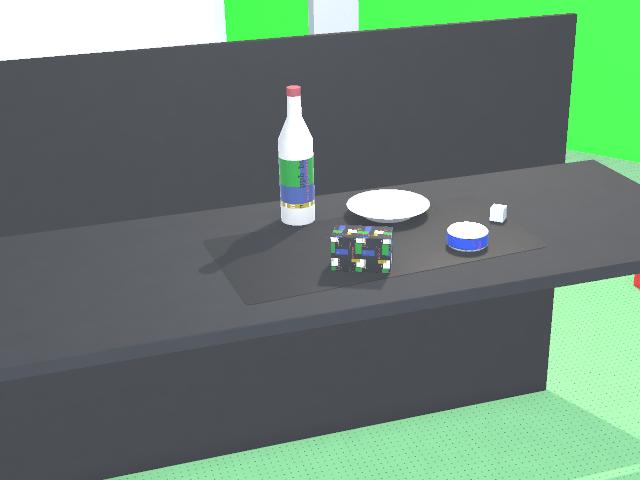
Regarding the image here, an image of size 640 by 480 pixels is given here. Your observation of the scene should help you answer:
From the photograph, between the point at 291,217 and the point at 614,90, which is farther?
the point at 614,90

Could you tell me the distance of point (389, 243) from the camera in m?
1.783

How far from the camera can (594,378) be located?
292.0 centimetres

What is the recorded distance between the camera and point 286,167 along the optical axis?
199.8 cm

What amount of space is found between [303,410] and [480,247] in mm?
946

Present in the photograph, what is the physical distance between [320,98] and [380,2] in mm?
3371

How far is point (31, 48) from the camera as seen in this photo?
5.139m

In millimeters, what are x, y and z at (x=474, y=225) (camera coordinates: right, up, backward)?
(322, 30, -1930)

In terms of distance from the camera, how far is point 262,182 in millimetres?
2328

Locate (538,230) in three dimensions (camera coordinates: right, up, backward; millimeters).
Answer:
(469, 20, -1989)

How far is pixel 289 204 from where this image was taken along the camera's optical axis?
2.030m

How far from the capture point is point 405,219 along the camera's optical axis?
2.040 metres

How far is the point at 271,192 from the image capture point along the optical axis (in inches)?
92.33

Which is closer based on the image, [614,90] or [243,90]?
[243,90]

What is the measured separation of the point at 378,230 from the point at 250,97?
0.598 m

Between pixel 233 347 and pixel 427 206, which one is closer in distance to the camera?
pixel 427 206

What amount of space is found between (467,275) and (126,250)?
0.709 m
